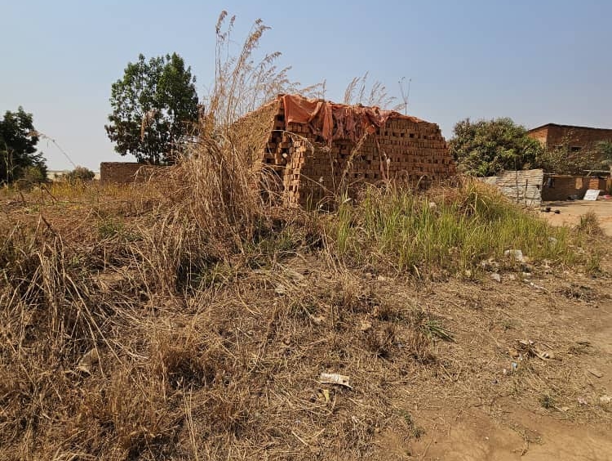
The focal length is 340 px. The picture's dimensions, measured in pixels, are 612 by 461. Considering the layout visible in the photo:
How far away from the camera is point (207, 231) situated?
3197mm

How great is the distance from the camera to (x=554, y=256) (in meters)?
4.53

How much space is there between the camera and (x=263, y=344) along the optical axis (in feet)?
7.51

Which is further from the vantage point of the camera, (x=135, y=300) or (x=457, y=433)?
(x=135, y=300)

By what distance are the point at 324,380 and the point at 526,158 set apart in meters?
16.9

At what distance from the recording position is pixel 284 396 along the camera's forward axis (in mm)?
1963

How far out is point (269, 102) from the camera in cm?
512

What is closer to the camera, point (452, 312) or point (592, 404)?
point (592, 404)

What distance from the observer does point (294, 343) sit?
7.70 ft

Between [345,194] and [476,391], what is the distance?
2773 mm

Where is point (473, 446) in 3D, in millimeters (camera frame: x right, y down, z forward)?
(876, 1128, 1754)

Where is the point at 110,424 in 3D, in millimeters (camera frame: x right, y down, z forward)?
(-958, 950, 1646)

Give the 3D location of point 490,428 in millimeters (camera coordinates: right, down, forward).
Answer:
(1029, 1106, 1877)

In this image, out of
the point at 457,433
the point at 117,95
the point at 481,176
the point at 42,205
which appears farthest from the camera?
the point at 117,95

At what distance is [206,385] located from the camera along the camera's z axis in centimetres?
193

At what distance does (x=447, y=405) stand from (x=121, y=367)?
6.42 ft

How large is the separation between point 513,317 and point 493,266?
40.7 inches

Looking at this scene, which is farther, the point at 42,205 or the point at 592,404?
the point at 42,205

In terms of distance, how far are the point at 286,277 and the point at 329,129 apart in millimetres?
2835

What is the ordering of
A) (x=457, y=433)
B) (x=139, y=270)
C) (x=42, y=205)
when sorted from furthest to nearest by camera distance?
(x=42, y=205) > (x=139, y=270) > (x=457, y=433)

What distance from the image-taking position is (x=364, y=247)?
3688 mm

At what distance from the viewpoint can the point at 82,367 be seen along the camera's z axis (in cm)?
198

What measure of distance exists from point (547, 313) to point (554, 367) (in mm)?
924
